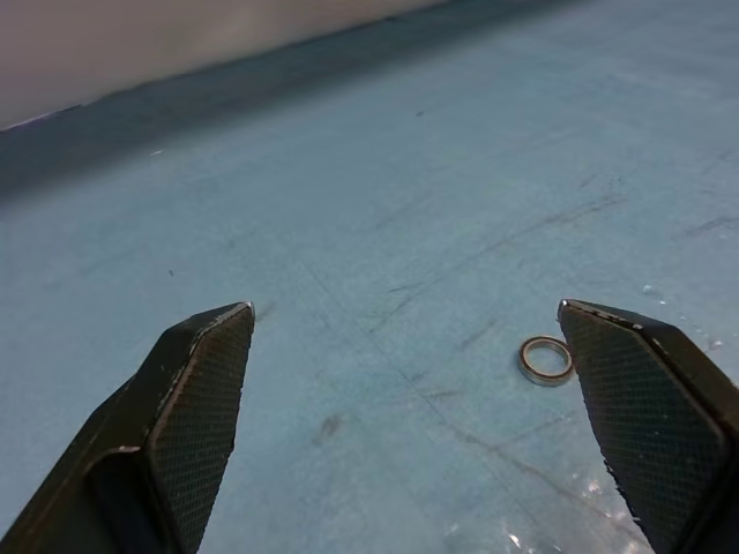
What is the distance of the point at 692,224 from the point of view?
214mm

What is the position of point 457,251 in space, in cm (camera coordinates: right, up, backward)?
(4.2, 1.4, -22.1)

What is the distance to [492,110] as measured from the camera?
33.2cm

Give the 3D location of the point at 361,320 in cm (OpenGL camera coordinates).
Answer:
(-0.4, -1.8, -19.7)

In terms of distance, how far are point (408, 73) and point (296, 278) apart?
0.893 feet

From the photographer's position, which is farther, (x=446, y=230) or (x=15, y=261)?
(x=15, y=261)

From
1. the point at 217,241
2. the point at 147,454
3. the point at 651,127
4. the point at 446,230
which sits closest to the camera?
the point at 147,454

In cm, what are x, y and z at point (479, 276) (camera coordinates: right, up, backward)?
(4.9, 0.1, -20.7)

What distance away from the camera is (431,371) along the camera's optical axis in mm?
173

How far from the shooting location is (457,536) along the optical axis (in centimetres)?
13.1

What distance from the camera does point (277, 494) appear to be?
0.483 feet

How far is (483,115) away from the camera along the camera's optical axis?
12.81 inches

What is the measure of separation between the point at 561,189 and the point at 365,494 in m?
0.189

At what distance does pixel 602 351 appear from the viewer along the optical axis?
0.291 feet

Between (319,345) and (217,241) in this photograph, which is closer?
(319,345)

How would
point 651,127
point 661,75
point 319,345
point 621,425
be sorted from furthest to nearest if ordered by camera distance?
point 661,75
point 651,127
point 319,345
point 621,425

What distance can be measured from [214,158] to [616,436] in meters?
0.319

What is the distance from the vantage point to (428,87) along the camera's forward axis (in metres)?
0.378

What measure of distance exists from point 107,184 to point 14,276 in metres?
0.096

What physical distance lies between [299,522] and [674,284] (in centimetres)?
17.3

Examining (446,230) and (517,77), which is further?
(517,77)

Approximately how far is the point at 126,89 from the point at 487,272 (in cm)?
43.6

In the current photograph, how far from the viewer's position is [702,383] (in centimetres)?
6.5
